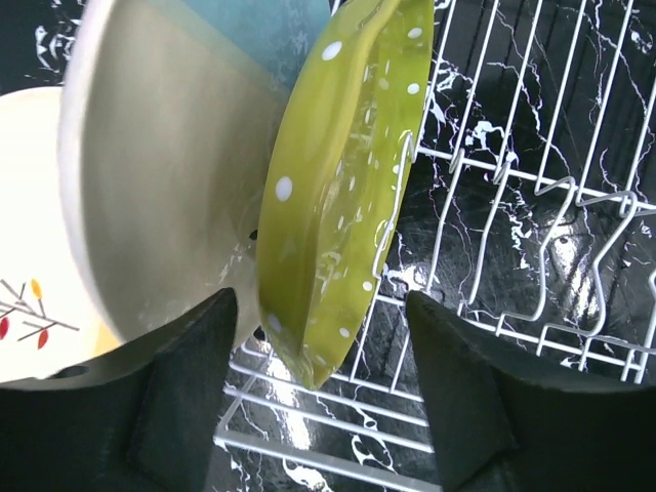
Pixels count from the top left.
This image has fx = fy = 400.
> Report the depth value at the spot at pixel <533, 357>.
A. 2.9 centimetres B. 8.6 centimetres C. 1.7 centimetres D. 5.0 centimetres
B.
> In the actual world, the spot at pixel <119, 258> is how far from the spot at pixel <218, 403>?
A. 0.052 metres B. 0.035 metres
A.
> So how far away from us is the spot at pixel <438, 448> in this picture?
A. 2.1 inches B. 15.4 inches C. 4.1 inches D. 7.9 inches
C.
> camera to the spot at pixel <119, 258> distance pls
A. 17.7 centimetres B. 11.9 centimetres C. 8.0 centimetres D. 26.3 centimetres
B.
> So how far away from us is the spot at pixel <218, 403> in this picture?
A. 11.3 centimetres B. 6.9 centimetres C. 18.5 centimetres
A.
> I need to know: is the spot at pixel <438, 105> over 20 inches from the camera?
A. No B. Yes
A.
